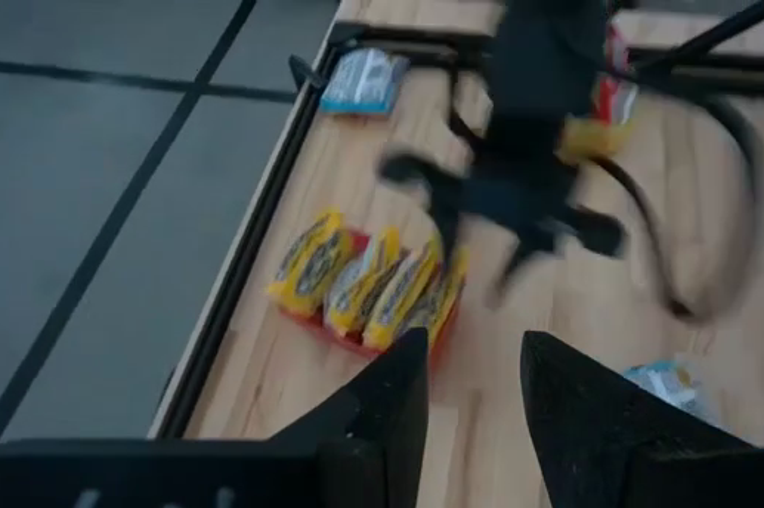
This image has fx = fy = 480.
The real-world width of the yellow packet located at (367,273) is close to 4.6 cm.
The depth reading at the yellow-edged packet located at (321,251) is 49.1 cm.
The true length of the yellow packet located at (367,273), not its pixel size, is 12.5 cm.
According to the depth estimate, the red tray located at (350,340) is 50.7 cm from the camera.
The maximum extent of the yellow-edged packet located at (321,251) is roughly 11.3 cm.
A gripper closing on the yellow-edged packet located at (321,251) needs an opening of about 5.3 cm.
